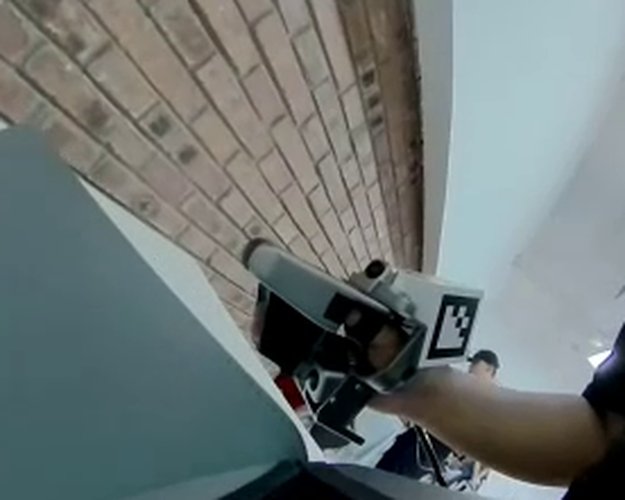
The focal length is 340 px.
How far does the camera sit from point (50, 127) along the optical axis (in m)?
0.403

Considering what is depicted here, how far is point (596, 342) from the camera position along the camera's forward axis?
10.959 feet

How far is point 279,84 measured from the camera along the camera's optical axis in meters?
0.610

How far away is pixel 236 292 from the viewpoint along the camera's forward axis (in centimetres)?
95.3

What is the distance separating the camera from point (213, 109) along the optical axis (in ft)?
1.840

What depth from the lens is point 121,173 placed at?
1.711ft

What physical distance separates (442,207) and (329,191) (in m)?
0.451

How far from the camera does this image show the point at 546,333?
4.136m

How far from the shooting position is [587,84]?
1247mm

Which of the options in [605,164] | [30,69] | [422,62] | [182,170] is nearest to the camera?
[30,69]

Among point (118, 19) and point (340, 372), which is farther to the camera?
point (118, 19)

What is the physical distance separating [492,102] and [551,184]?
1.693 metres

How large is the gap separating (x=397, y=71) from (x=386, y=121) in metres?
0.133

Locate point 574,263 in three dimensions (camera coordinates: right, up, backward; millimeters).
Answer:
(2686, -69, -3083)

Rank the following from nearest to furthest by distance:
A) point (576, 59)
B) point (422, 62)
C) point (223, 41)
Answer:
point (223, 41) < point (422, 62) < point (576, 59)

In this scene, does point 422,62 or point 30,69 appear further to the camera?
point 422,62

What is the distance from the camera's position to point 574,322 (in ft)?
11.660

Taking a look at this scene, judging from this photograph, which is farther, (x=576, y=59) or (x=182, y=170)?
(x=576, y=59)

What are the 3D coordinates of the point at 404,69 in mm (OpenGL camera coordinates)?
(216, 432, -772)

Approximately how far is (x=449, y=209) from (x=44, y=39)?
1.158 m

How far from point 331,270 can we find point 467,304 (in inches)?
38.43

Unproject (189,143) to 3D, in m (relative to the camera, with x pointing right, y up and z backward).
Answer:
(-0.211, 0.189, -0.572)

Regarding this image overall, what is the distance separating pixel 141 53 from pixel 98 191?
229mm
